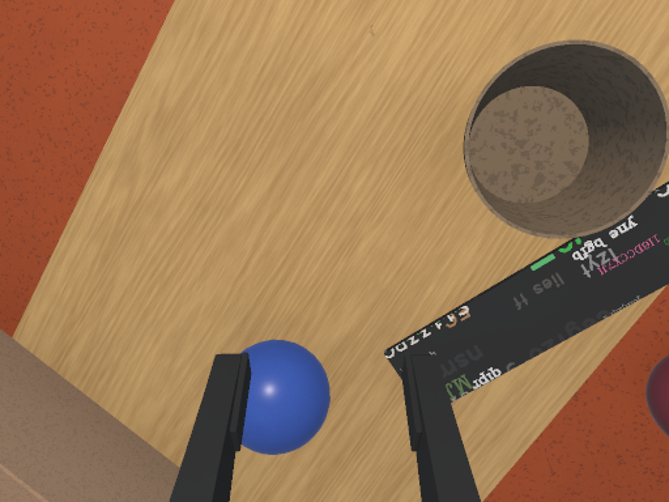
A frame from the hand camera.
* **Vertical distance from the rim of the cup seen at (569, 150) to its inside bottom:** 0.05 metres
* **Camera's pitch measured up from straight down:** 14 deg
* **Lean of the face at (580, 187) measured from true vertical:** 6 deg
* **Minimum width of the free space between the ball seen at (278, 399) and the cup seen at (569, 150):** 0.09 metres
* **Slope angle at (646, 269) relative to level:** 0 deg
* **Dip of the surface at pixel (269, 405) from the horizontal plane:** 21 deg
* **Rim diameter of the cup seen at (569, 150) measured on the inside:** 0.05 metres
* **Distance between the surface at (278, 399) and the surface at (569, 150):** 0.13 metres
